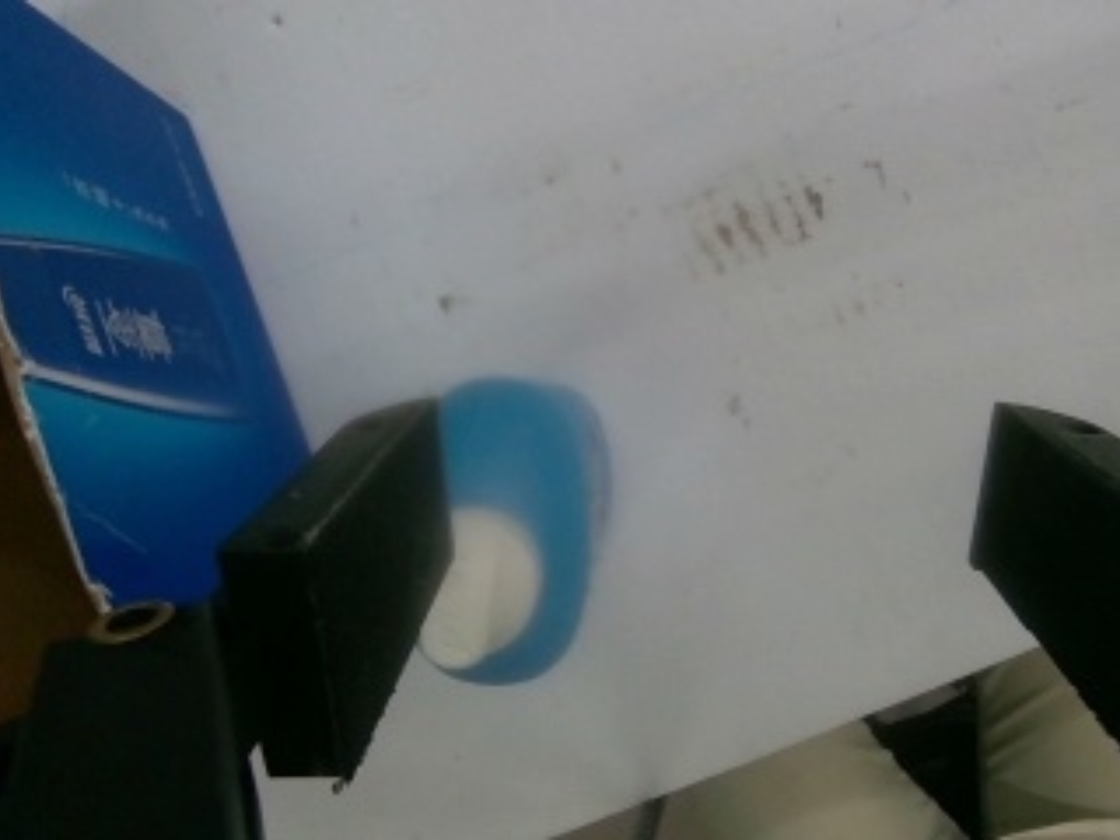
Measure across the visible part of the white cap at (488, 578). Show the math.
Physical span ≈ 3.4 cm
Edges: (466, 665), (505, 516)
Apparent span = sqrt((505 - 466)^2 + (665 - 516)^2) = 154 px
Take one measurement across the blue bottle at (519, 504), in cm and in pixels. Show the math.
Physical span ≈ 7.9 cm
Edges: (504, 680), (531, 384)
Apparent span = sqrt((531 - 504)^2 + (680 - 384)^2) = 297 px
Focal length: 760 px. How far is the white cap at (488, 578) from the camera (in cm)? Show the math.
Distance = focal length * physical span / apparent span = 760 * 3.4 / 154 = 16.8 cm
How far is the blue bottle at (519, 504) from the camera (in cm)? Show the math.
Distance = focal length * physical span / apparent span = 760 * 7.9 / 297 = 20.2 cm
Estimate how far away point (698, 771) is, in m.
0.36
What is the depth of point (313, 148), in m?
0.36
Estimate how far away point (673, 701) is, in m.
0.36
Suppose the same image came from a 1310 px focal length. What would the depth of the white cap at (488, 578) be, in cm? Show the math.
Distance = focal length * physical span / apparent span = 1310 * 3.4 / 154 = 28.9 cm
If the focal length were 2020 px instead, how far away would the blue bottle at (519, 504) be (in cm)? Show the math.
Distance = focal length * physical span / apparent span = 2020 * 7.9 / 297 = 53.7 cm
